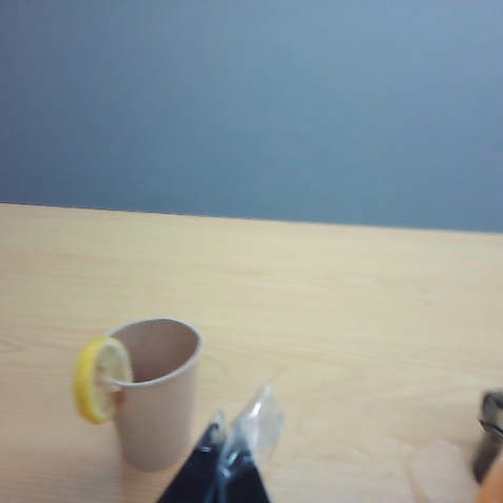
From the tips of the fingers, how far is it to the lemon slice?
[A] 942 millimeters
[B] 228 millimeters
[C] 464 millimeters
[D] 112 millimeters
[B]

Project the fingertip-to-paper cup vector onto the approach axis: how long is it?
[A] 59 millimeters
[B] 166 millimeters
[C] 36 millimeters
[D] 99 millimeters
[B]

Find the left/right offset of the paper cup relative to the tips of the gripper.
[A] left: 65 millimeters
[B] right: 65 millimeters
[A]

